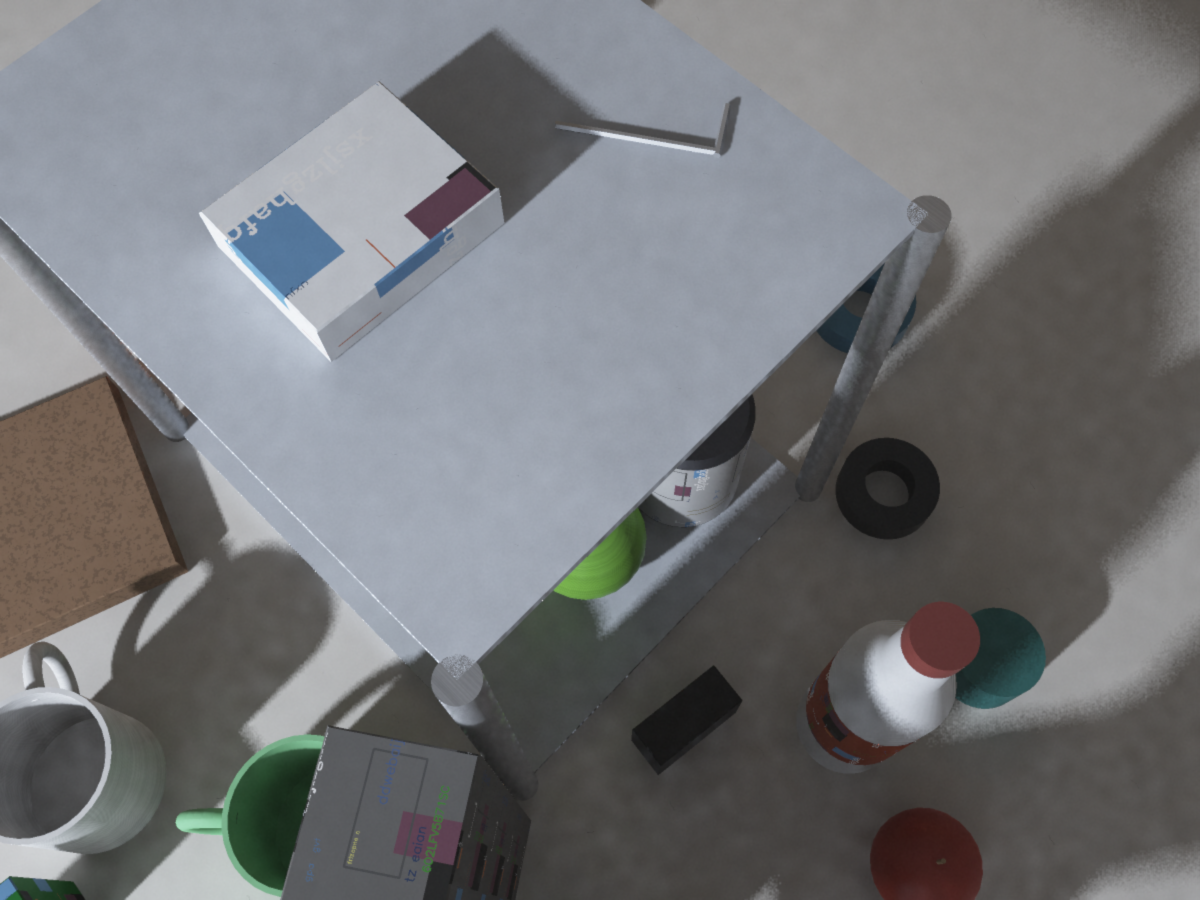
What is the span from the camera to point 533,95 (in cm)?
49.8

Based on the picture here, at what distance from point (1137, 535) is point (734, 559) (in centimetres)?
26.2

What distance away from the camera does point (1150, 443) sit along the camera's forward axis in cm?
78.1

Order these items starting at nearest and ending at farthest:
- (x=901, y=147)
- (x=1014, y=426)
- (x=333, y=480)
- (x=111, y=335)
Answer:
(x=333, y=480)
(x=111, y=335)
(x=1014, y=426)
(x=901, y=147)

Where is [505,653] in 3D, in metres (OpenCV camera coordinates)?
(-0.059, 0.126, 0.727)

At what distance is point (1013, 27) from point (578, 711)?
2.058 feet

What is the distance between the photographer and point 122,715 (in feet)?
2.249

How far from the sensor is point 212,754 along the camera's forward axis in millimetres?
711

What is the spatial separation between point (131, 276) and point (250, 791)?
0.303m

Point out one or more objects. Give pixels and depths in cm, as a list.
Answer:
- mug [71,765]: 70.5 cm

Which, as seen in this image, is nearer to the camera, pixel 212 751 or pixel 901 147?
pixel 212 751

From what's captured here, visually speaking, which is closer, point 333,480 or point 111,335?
point 333,480

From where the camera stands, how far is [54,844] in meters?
0.629

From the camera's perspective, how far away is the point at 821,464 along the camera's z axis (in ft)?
2.317

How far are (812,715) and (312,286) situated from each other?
15.01 inches

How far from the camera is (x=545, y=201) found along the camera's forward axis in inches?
18.81

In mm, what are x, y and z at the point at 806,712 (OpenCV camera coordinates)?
(119, 152, 676)

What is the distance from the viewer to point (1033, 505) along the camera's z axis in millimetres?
765
